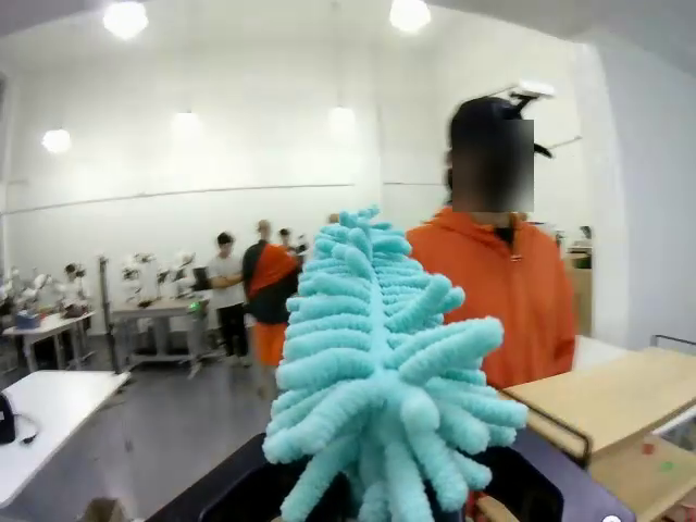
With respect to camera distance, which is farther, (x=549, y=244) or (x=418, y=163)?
(x=418, y=163)

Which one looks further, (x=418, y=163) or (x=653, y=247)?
(x=418, y=163)

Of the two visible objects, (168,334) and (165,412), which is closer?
(165,412)

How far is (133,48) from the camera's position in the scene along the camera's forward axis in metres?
4.82

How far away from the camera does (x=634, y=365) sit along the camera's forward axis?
49.5cm

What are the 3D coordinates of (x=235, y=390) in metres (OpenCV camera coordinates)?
(-1.089, 1.192, 3.568)

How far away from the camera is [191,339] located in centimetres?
413.6

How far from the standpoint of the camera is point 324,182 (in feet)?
18.45

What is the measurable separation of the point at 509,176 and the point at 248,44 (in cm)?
572.9

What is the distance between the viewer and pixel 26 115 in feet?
14.97

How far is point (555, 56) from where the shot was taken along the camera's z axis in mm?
2956

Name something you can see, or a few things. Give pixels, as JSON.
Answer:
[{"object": "fluffy teal duster", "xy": [375, 369]}]

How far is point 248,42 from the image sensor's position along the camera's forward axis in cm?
514.3

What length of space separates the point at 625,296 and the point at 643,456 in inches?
59.27

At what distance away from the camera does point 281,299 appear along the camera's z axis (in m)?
3.36

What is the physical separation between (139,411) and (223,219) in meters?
3.11

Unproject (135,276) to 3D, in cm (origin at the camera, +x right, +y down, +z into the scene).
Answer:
(-249.7, 11.3, 416.2)

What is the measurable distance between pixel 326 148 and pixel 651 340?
486.4cm
